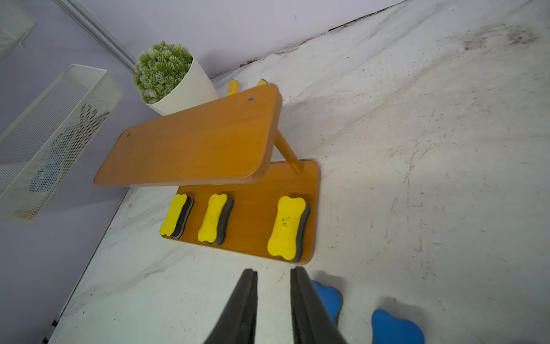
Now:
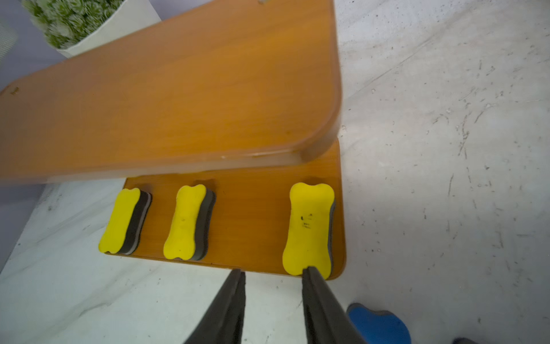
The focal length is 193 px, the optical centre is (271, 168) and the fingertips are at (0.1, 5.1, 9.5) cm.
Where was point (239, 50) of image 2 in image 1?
[234, 128]
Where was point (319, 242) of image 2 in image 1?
[291, 236]
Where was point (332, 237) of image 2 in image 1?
[304, 235]
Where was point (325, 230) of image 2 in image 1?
[296, 228]
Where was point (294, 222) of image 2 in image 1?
[278, 222]
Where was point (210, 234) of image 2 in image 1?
[228, 228]
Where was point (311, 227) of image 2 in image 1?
[287, 226]
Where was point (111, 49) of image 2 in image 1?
[178, 117]
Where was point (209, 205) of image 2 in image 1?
[229, 208]
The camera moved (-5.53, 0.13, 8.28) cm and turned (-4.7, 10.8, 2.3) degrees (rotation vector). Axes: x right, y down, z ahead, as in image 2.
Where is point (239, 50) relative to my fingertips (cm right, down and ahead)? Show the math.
Same point in image 1: (234, 128)
Lens distortion: small
With the camera's turn undone = (234, 128) rotated by (4.7, -10.8, -2.3) degrees = (191, 111)
Shift in y = 111 - 50 = 61 px
Pixels from centre = 111 - 168 = -57 px
Depth = (focal length · move down - pixels from centre · move ahead) / shift = (193 · 0.13 - (-57) · 8.28) / 61 = (25.09 - (-471.96)) / 61 = 497.05 / 61 = 8.1 cm
Right of the camera ≈ -1.4 cm
Down from the camera ≈ -4.6 cm
From the fingertips = (right, down, depth) - fingertips = (-1.4, -4.6, 8.1) - (0.1, 5.1, 9.5) = (-1.5, -9.7, -1.4) cm
If I closed now, would that point be between the fingertips? no
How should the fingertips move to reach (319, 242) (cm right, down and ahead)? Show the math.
Same point in image 1: (291, 236)
Lens distortion: small
With the camera's turn undone = (291, 236) rotated by (4.7, -10.8, -2.3) degrees = (257, 218)
Shift in x = 257 - 319 = -62 px
Pixels from centre = 257 - 271 = -14 px
Depth = (focal length · move right - pixels from centre · move ahead) / shift = (193 · (-5.53) - (-14) · 8.28) / (-62) = (-1067.29 - (-115.92)) / (-62) = -951.37 / (-62) = 15.3 cm
Right of the camera ≈ 3.8 cm
Down from the camera ≈ 5.5 cm
From the fingertips = (right, down, depth) - fingertips = (3.8, 5.5, 15.3) - (0.1, 5.1, 9.5) = (3.7, 0.4, 5.8) cm
If I closed now, would that point be between the fingertips? no
